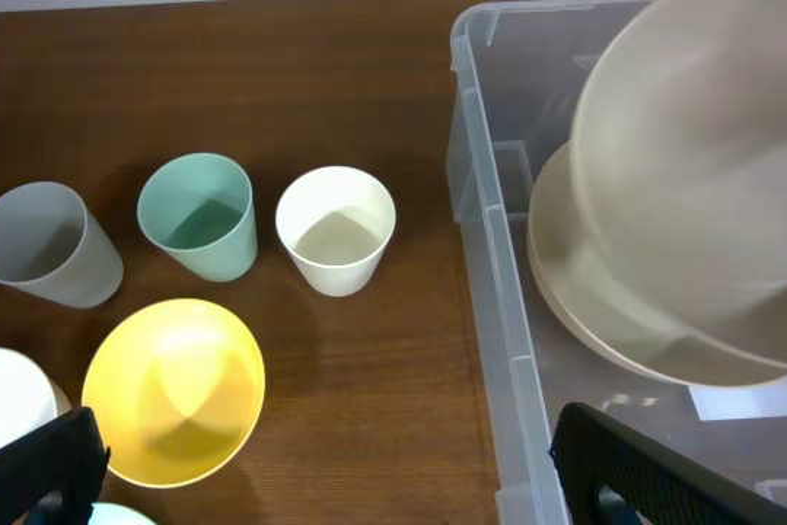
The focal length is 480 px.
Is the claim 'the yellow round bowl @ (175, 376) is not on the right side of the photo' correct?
yes

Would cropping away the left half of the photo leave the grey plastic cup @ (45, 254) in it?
no

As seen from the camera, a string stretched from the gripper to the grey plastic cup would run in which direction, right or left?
left

